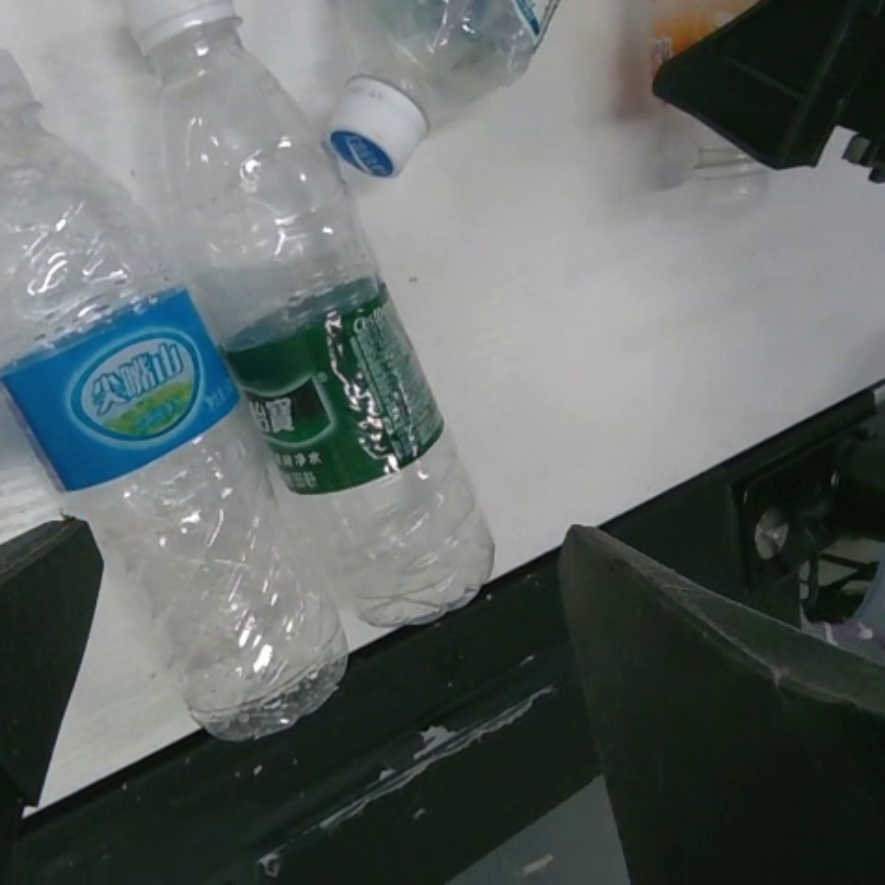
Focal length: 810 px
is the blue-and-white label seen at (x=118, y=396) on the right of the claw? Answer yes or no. No
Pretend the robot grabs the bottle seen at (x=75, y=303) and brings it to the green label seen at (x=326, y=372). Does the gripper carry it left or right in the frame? right
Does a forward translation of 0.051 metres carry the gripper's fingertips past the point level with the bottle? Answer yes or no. No
